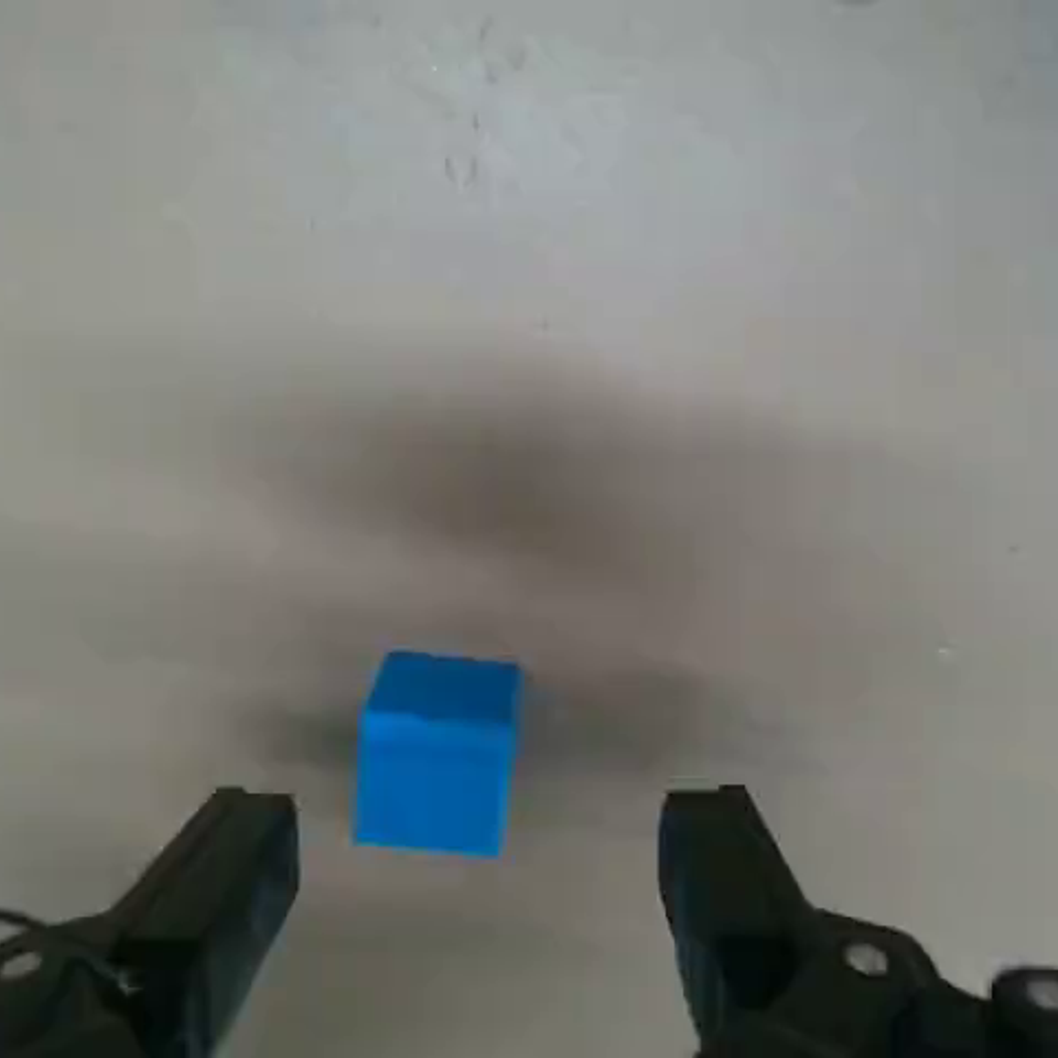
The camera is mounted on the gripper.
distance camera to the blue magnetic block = 7.3 inches
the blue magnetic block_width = 1.3 inches
